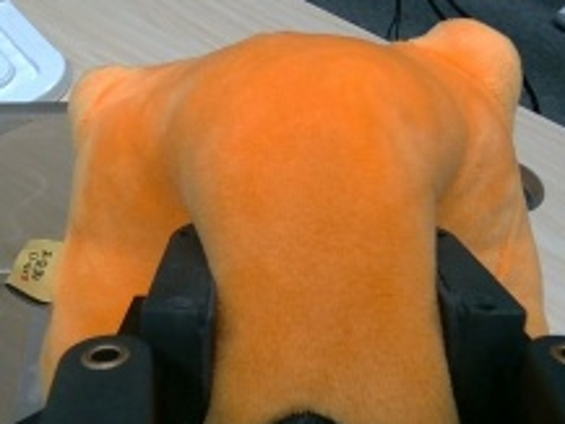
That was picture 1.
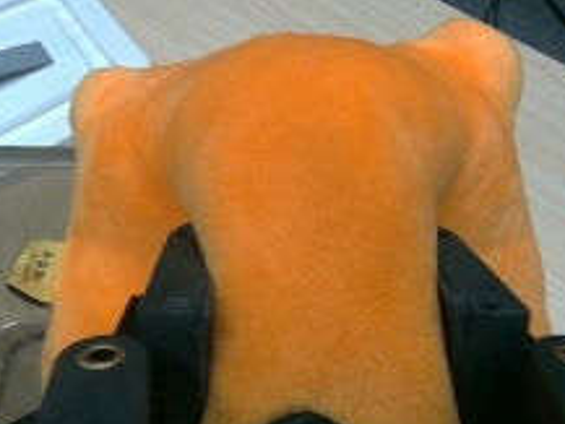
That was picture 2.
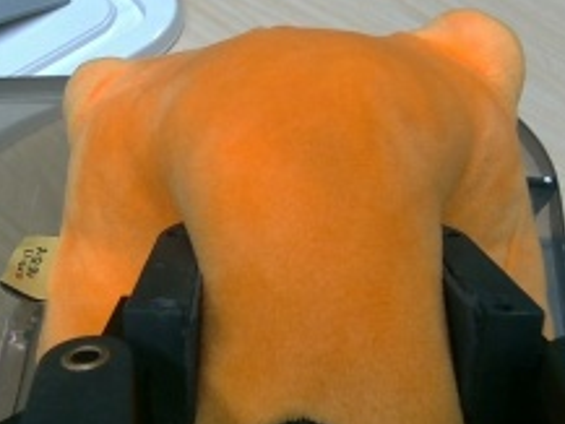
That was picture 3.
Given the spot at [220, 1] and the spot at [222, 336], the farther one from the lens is the spot at [220, 1].
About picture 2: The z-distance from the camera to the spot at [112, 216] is 11.1 cm.
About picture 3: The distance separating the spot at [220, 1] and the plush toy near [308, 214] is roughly 32.8 cm.
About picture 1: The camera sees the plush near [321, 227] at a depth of 7.9 cm.
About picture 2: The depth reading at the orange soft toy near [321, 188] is 8.2 cm.
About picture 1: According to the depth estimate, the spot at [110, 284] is 11.3 cm from the camera.
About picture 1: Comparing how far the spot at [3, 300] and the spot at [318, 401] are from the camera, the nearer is the spot at [318, 401].
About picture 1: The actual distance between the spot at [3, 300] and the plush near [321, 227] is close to 32.8 cm.
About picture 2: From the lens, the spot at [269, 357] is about 7.5 cm away.
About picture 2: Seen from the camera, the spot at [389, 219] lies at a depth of 8.1 cm.
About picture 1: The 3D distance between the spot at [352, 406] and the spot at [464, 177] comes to 5.6 cm.
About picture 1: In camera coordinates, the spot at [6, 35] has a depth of 47.2 cm.
